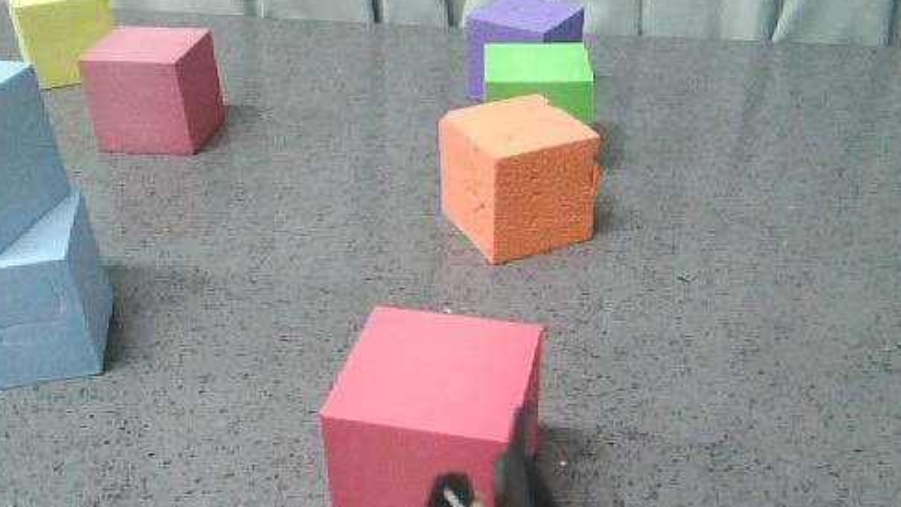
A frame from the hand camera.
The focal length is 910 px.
If this image were shown on a transparent display and viewed from its back, is the notched blue block at column 23, row 318 to the right or left of the purple cube at column 518, row 17?
A. right
B. left
=> A. right
From the viewpoint of someone facing the lens, which side is the notched blue block at column 23, row 318 on when compared to the purple cube at column 518, row 17, right or left?
A. right
B. left
=> A. right
In a Cartesian frame with y pointing up over the image, would subtracting the y of the notched blue block at column 23, row 318 from the y of the purple cube at column 518, row 17 give a negative or positive number?
A. positive
B. negative
=> A. positive
